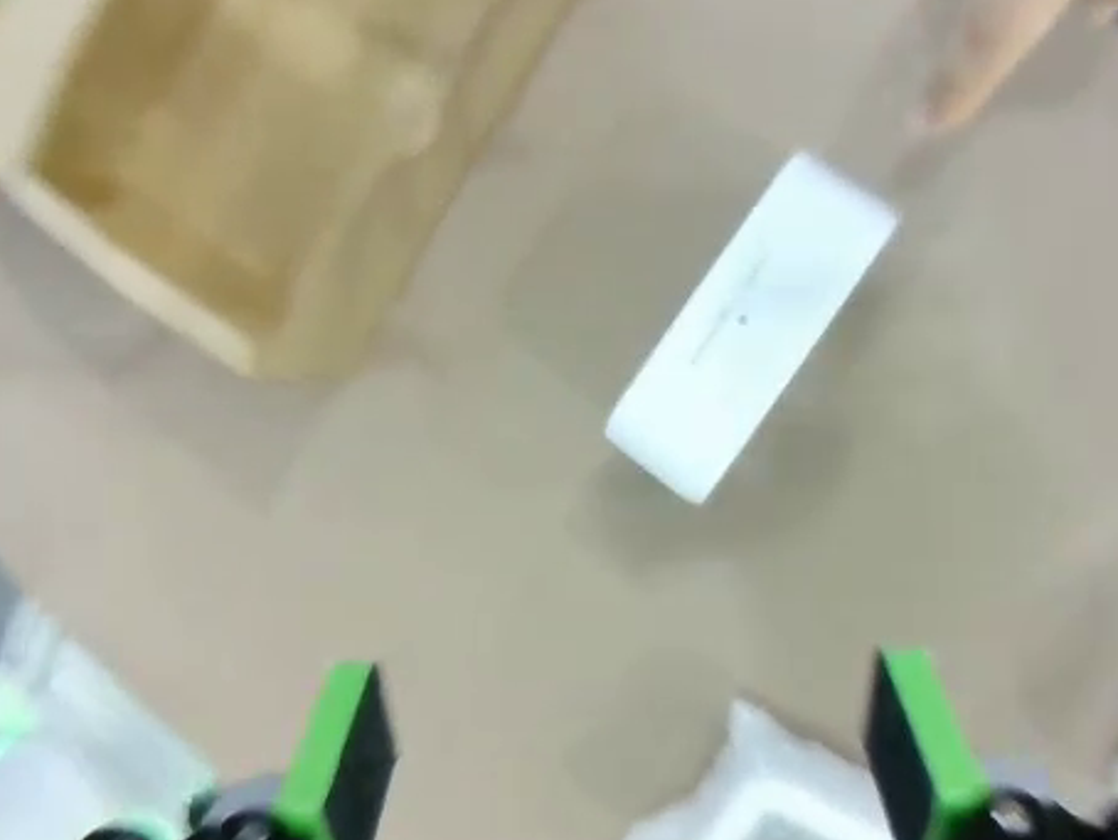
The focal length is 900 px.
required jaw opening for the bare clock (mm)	48
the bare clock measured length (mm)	133
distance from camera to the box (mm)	423
